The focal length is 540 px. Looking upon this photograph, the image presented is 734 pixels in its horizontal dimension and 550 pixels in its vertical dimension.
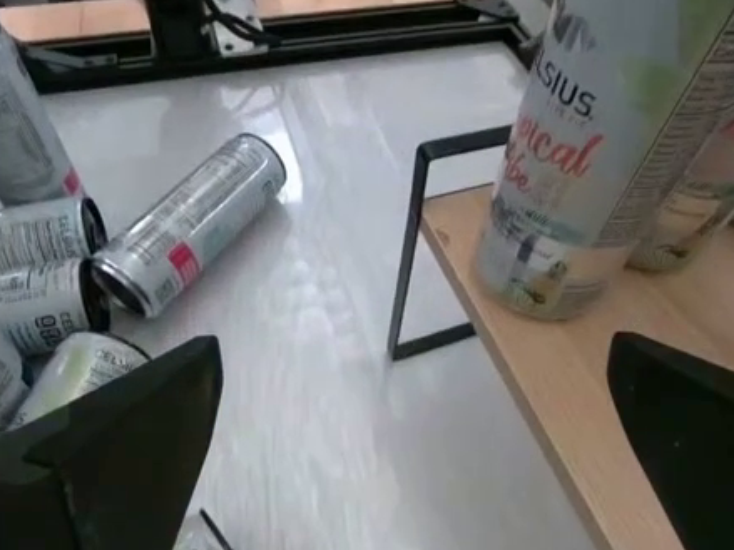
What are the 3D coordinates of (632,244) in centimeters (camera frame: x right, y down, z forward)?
(9.3, -1.0, 19.0)

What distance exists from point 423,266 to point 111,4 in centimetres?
51.7

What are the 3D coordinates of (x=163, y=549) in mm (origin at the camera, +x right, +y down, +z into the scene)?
(-32, 43, 83)

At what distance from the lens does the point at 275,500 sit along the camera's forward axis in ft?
1.036

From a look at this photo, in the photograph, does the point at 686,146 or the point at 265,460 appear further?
the point at 265,460

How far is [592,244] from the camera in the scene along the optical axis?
0.182 metres

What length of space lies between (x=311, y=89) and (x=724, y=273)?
0.435 m

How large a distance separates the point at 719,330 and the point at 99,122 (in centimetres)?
52.8

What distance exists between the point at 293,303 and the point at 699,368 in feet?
1.091

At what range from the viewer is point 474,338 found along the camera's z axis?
390 millimetres

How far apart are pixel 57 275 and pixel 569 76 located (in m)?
0.316

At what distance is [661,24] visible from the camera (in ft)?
0.404

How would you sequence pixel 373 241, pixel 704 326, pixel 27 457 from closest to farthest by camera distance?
pixel 27 457 → pixel 704 326 → pixel 373 241

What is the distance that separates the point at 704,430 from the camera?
0.080m

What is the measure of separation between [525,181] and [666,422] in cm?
10.5

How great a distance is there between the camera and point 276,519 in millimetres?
309

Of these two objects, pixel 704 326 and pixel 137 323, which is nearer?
pixel 704 326

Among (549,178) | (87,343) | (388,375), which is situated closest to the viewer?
(549,178)

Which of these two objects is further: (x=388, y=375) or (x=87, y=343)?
(x=388, y=375)

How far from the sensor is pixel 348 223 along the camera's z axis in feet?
1.481

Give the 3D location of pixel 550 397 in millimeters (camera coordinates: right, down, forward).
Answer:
(69, 46, 203)

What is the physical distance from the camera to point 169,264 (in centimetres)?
35.8

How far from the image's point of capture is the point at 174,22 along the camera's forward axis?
0.529m
